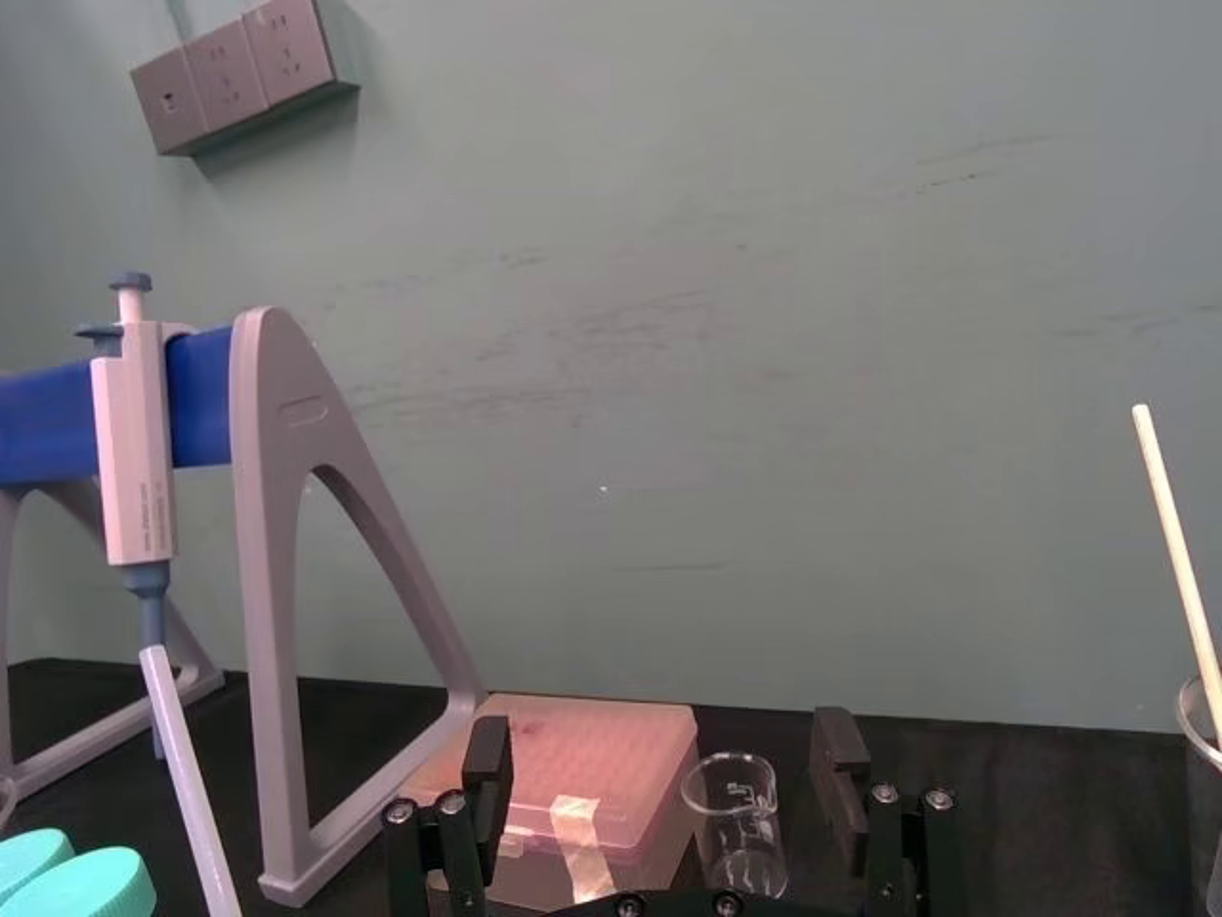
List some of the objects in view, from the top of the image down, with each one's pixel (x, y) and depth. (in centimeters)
electrical outlet: [289, 42]; 70.2 cm
electrical outlet: [222, 67]; 74.2 cm
electrical outlet: [165, 88]; 77.7 cm
pipette stand: [289, 421]; 36.1 cm
pipette stand: [197, 677]; 60.2 cm
clear container: [734, 795]; 32.6 cm

